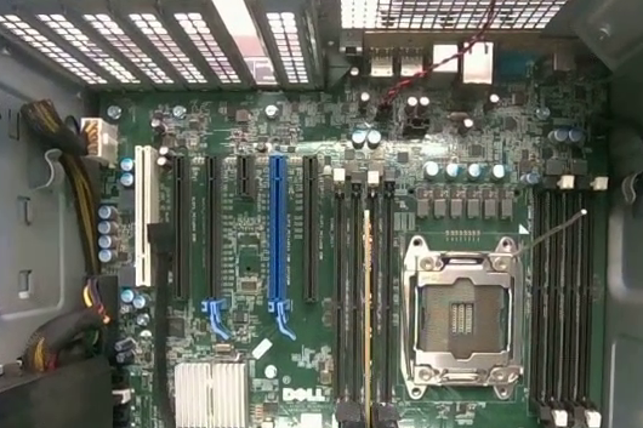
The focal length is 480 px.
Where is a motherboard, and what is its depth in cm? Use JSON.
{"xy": [400, 254], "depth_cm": 30.1}
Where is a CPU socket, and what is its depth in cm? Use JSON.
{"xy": [462, 297], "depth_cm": 29.9}
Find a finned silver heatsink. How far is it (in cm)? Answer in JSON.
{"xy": [212, 391], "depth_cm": 30.1}
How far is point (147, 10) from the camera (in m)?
0.202
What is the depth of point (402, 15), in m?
0.248
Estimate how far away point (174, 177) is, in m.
0.294
